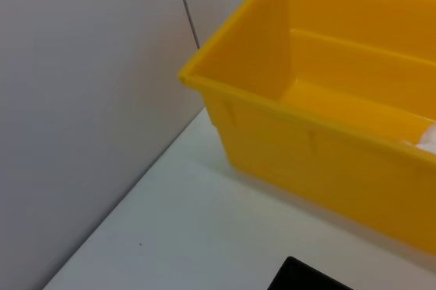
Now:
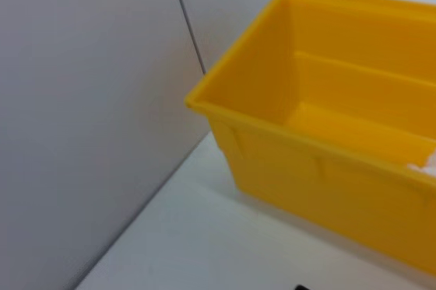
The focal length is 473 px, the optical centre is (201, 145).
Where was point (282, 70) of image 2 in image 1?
[277, 46]
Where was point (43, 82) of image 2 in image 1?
[34, 53]
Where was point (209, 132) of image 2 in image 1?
[204, 108]
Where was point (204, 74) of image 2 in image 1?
[198, 48]
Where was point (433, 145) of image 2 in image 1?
[427, 123]
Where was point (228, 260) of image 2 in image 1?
[220, 235]
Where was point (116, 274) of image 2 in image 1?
[109, 247]
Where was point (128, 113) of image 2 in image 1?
[122, 86]
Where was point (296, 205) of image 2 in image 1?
[288, 181]
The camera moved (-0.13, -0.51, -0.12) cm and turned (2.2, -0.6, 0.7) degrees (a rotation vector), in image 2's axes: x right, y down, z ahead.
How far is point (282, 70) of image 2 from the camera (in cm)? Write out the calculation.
In image 1: (277, 46)
Lens distortion: small
Corrected for the turn = (277, 46) rotated by (-2.2, 0.6, -0.7) degrees = (280, 64)
Parallax in y = 64 − 70 = -6 px, too small to triangulate
Estimated depth ≈ 41.3 cm
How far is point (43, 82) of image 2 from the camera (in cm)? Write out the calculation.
In image 1: (34, 53)
Lens distortion: small
Corrected for the turn = (34, 53) rotated by (-2.2, 0.6, -0.7) degrees = (40, 74)
Parallax in y = 74 − 82 = -8 px, too small to triangulate
Estimated depth ≈ 30.6 cm
